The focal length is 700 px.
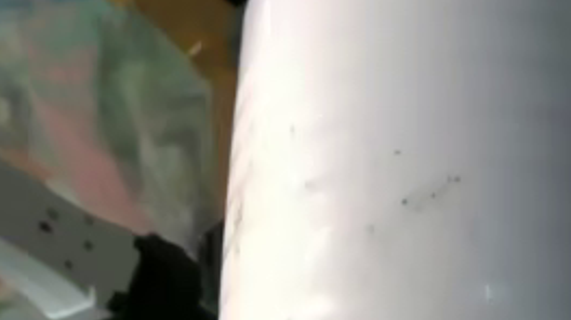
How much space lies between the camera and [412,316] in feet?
0.236

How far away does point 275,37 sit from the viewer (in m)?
0.100

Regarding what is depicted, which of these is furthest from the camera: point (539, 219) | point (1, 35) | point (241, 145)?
point (1, 35)

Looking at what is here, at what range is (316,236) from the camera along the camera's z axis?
0.266 ft

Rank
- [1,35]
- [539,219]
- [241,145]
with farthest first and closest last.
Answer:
[1,35] > [241,145] > [539,219]

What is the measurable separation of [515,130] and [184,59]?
1006mm

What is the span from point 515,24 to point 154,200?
1.105 meters

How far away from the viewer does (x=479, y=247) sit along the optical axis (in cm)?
7.3

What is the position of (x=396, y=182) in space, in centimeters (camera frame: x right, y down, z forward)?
(1.3, 0.3, 7.9)

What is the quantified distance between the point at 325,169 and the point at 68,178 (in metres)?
1.095

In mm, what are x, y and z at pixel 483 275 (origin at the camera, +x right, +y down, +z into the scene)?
(21, 12, 72)

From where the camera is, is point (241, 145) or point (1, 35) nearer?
point (241, 145)

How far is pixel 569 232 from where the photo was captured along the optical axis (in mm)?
74

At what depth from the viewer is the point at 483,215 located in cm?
7.5

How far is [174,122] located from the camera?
110.7 centimetres

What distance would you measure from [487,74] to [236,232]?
0.038 metres

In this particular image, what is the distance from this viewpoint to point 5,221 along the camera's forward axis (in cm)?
45.5

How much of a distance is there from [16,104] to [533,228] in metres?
1.078

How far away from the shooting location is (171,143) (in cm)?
112.0

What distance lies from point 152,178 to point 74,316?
2.182 feet

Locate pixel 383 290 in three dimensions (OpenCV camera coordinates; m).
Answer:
(0.011, 0.014, 0.074)

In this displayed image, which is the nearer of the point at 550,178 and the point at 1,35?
the point at 550,178
